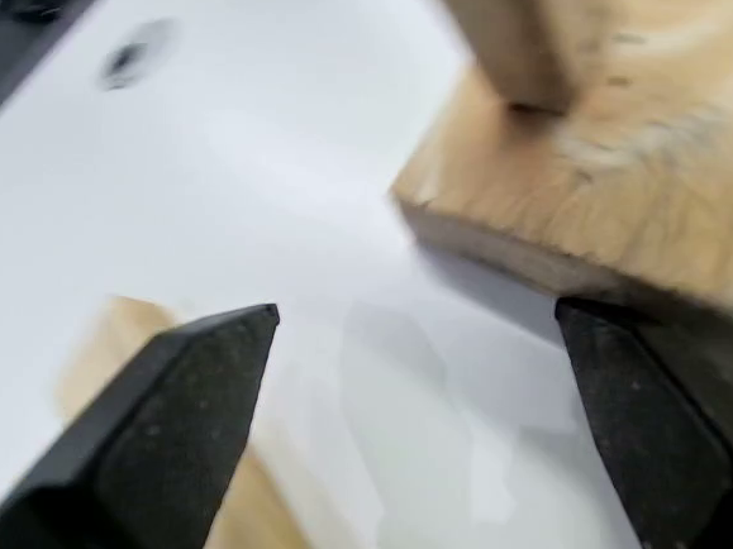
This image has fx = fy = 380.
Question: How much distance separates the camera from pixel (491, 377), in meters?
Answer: 0.104

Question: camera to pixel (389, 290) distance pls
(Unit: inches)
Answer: 5.0

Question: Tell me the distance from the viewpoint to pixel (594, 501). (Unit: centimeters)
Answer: 8.4

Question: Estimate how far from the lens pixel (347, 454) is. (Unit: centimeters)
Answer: 11.1

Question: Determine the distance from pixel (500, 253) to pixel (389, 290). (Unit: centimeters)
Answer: 4.1

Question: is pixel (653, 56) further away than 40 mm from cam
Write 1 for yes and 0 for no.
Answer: 1

